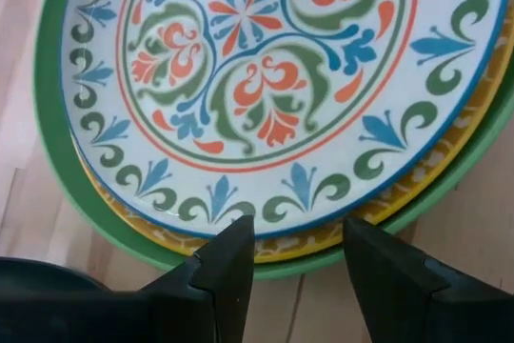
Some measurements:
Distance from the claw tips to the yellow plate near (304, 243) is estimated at six millimetres.
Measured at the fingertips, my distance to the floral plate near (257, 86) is sixty-three millimetres.
